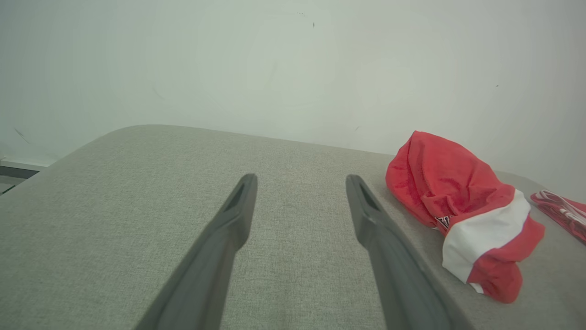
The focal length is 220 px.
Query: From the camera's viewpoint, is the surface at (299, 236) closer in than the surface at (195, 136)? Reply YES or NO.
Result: YES
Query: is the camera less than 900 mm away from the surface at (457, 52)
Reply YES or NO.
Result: YES
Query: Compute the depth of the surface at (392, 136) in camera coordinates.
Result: The surface at (392, 136) sits 685 mm from the camera.
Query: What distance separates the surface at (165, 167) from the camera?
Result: The surface at (165, 167) appears at a camera distance of 322 mm.
